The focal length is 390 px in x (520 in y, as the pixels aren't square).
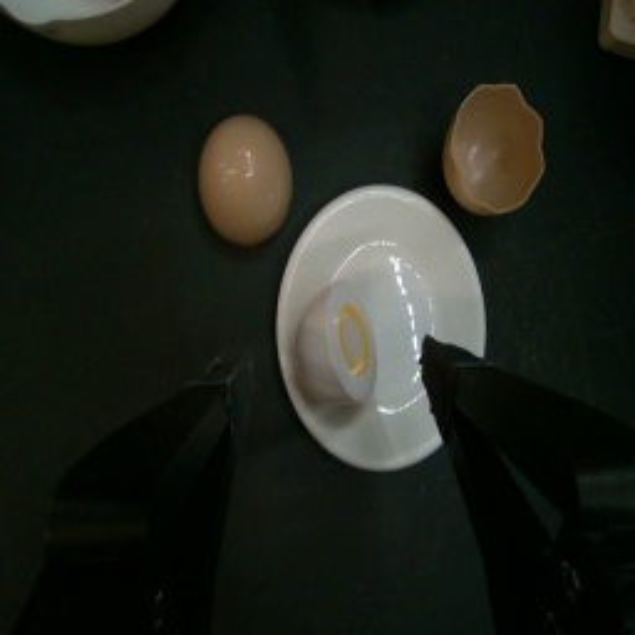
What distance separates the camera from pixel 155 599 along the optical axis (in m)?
0.072

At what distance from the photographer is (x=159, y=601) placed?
7.4cm

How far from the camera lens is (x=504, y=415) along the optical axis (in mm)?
93

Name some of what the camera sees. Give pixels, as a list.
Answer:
- small white plate (398,249)
- whole brown egg (244,179)

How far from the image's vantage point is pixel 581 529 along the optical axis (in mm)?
71

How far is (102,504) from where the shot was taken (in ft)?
0.230

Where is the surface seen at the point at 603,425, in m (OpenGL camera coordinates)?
(0.061, -0.018, -0.083)

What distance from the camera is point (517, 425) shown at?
88mm

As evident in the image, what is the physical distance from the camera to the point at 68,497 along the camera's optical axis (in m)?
0.071

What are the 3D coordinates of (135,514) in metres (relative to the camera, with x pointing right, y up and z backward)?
(-0.033, -0.027, -0.070)

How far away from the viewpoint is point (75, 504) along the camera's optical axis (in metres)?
0.070
